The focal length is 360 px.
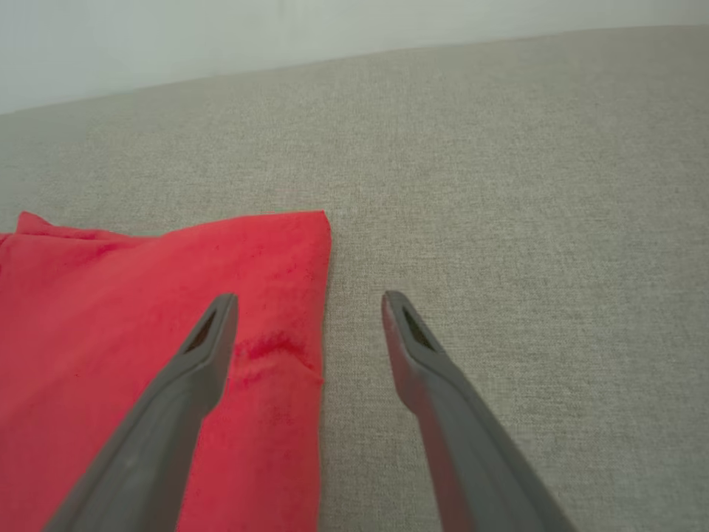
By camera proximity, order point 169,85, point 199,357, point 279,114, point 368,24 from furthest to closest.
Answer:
point 368,24, point 169,85, point 279,114, point 199,357

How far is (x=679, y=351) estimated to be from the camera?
16.7 cm

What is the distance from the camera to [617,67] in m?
0.302

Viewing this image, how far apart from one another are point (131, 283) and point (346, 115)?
196 mm

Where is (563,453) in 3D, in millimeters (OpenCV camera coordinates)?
(86, 77, 149)

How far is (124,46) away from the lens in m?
0.496

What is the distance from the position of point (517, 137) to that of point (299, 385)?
0.214m

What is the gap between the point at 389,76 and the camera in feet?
1.047

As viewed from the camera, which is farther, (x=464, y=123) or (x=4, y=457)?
(x=464, y=123)

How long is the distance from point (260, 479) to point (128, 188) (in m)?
0.233

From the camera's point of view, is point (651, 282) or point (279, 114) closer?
point (651, 282)

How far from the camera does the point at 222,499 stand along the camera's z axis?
0.129 metres

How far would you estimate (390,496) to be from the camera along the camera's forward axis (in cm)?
14.5

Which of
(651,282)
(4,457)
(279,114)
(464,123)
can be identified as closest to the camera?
(4,457)

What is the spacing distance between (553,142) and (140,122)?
1.091ft

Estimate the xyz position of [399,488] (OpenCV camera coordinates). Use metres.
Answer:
(0.019, 0.093, 0.147)

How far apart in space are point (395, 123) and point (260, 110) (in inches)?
4.57

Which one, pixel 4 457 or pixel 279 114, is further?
pixel 279 114

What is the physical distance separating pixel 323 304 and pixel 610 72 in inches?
11.58

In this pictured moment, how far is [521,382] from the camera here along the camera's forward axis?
0.164m

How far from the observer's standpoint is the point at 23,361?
0.161 metres

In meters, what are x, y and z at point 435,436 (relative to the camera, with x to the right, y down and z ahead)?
(0.017, 0.035, 0.073)

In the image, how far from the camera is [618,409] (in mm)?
156
